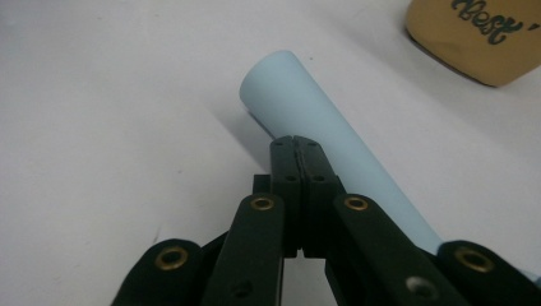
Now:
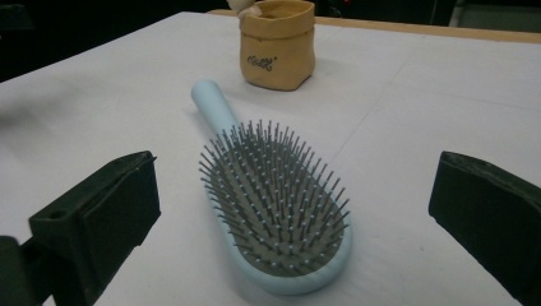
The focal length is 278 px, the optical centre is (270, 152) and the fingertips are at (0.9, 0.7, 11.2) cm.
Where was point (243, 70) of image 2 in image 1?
[412, 12]
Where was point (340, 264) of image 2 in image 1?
out of view
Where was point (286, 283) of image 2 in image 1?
out of view
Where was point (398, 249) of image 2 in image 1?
out of view
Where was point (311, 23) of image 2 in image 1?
out of view
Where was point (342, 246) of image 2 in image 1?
out of view
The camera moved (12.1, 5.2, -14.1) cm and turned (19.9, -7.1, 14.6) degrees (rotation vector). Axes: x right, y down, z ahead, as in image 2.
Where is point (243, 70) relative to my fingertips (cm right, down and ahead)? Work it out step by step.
In image 1: (412, 12)
Lens distortion: small
Corrected for the turn = (412, 12) rotated by (-19.9, 7.1, -14.6) degrees = (410, 81)
Disparity in x = 410 - 243 = 167 px
Pixels from centre = 410 - 270 = 140 px
Depth = (focal length * move right - pixels from centre * move ahead) / disparity = (278 * 12.1 - 140 * (-14.1)) / 167 = (3363.8 - (-1974)) / 167 = 5337.8 / 167 = 32.0 cm
Right of the camera = (x - centre x) * depth / focal length = (243 - 270) * 32.0 / 278 = -3.1 cm
Down from the camera = (y - centre y) * depth / focal length = (70 - 152) * 32.0 / 278 = -9.4 cm
From the fingertips = (right, down, depth) - fingertips = (-3.1, -9.4, 32.0) - (0.9, 0.7, 11.2) = (-4.0, -10.1, 20.8) cm
Is that point where the fingertips would close? no
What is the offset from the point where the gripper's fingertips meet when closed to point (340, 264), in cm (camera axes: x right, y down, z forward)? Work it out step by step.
In image 1: out of view, so can't triangulate
Estimated depth ≈ 14.3 cm
Right of the camera = (x - centre x) * depth / focal length = (340 - 270) * 14.3 / 278 = 3.6 cm
Down from the camera = (y - centre y) * depth / focal length = (264 - 152) * 14.3 / 278 = 5.8 cm
From the fingertips = (right, down, depth) - fingertips = (3.6, 5.8, 14.3) - (0.9, 0.7, 11.2) = (2.7, 5.1, 3.1) cm
Is that point where the fingertips would close? no
